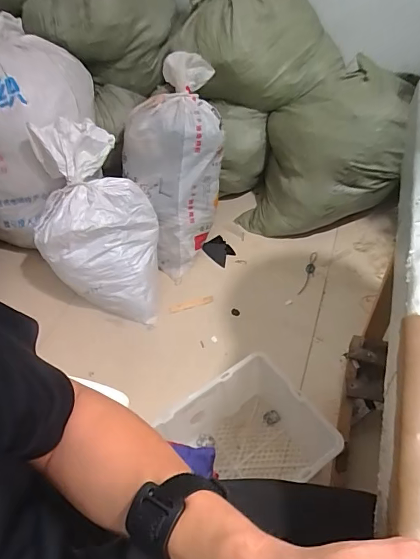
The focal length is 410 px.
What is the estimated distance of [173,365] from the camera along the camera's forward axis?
122.6 cm

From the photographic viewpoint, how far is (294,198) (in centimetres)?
140.7

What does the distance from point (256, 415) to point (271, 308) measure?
35.5 cm

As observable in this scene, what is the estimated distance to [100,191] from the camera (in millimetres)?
1226

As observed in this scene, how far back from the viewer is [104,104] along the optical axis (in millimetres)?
1446

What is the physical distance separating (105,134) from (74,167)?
0.139 metres

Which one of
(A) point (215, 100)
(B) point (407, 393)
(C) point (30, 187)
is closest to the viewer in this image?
(B) point (407, 393)

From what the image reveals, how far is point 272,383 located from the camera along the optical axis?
109.5 centimetres

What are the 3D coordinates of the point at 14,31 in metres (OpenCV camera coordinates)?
(-0.627, -0.796, 1.317)

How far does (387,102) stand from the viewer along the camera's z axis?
50.03 inches

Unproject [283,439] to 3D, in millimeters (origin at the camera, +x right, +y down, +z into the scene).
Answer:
(187, 408, 1049)

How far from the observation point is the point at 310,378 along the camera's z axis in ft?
3.947

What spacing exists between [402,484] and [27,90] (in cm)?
137.5

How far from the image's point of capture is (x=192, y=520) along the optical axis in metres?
0.261

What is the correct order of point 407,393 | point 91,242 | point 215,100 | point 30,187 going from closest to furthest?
point 407,393, point 91,242, point 30,187, point 215,100

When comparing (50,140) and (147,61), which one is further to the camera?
(147,61)

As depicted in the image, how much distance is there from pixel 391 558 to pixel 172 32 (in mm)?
1591

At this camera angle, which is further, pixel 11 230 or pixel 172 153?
pixel 11 230

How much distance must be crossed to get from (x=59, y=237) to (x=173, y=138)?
44.7 centimetres

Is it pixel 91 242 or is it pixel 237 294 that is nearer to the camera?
pixel 91 242

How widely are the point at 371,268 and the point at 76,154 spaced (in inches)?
40.02

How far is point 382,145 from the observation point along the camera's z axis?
1.235 metres

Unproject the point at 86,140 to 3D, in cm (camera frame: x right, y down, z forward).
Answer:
(-36.9, -41.6, 122.9)
